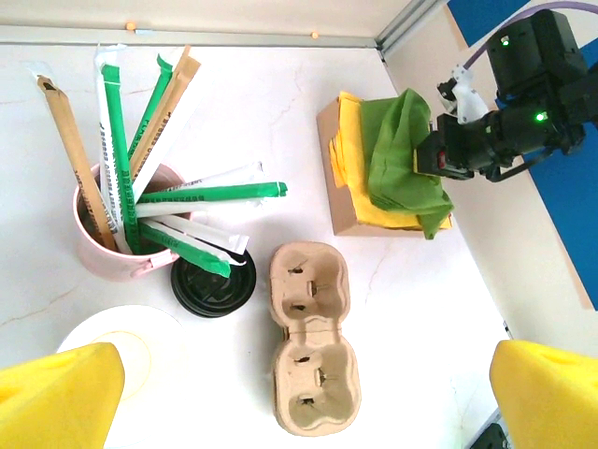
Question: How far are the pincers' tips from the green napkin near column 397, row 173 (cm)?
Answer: Close to 44.2 centimetres.

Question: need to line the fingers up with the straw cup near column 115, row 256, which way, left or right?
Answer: left

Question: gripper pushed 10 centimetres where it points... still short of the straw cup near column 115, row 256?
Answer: yes

